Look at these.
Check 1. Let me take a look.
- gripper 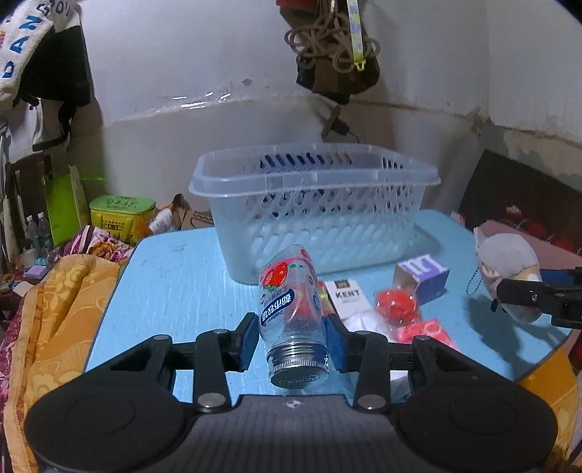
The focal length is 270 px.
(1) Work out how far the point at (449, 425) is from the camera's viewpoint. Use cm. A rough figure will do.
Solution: The z-distance from the camera to the point at (449, 425) is 4 cm.
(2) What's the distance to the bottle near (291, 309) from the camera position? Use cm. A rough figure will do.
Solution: As far as I can tell, the bottle near (291, 309) is 13 cm from the camera.
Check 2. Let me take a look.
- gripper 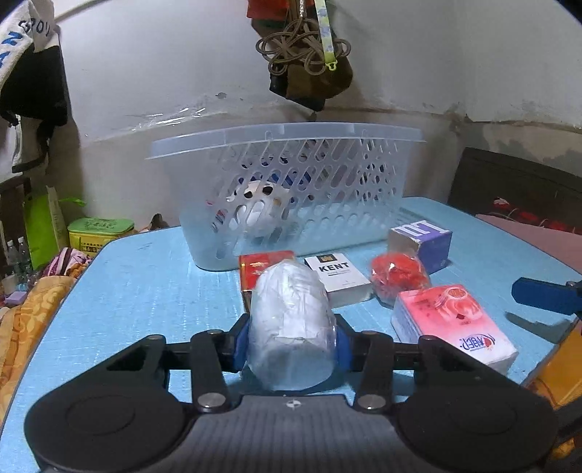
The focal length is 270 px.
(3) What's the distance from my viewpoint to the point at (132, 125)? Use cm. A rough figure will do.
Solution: The picture puts the point at (132, 125) at a depth of 82 cm.
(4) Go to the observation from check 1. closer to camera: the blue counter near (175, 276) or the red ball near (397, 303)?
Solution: Of the blue counter near (175, 276) and the red ball near (397, 303), the lower depth value goes to the red ball.
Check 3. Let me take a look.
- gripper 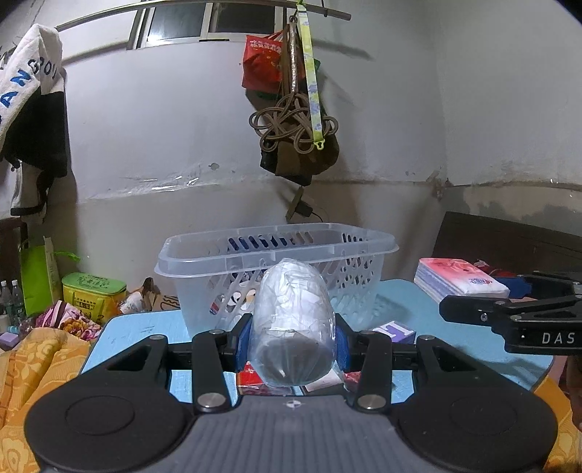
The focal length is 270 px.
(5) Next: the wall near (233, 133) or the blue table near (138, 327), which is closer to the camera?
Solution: Weighing the wall near (233, 133) against the blue table near (138, 327) for camera distance, the nearer is the blue table.
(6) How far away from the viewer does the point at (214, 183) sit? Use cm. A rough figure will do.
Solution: The z-distance from the camera to the point at (214, 183) is 101 cm.
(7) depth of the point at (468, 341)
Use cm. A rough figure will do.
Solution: The picture puts the point at (468, 341) at a depth of 30 cm.
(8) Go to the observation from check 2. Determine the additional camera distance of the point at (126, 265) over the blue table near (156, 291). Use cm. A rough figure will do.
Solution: Compared with the blue table near (156, 291), the point at (126, 265) is farther from the lens by 5 cm.
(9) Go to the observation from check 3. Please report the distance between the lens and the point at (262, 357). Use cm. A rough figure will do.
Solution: The estimated depth of the point at (262, 357) from the camera is 12 cm.
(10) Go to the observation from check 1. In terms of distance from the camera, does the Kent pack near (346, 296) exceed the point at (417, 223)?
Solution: no
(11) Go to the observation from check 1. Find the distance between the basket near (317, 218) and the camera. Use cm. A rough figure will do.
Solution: The basket near (317, 218) sits 27 cm from the camera.
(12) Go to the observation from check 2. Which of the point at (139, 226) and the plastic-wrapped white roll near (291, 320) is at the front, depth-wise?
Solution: When the point at (139, 226) and the plastic-wrapped white roll near (291, 320) are compared by distance to the camera, the closer is the plastic-wrapped white roll near (291, 320).
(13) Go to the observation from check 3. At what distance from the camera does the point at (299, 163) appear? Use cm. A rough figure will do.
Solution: The camera is separated from the point at (299, 163) by 86 cm.
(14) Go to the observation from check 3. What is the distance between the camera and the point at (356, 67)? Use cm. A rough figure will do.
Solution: Looking through the camera, the point at (356, 67) is about 104 cm away.
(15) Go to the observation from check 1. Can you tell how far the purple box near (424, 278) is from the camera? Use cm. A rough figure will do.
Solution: The purple box near (424, 278) sits 25 cm from the camera.
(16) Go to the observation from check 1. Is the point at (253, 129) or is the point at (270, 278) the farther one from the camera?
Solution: Ranking the point at (253, 129) and the point at (270, 278) by depth, the farther comes out as the point at (253, 129).
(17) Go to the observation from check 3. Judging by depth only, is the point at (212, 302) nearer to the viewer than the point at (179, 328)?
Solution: yes
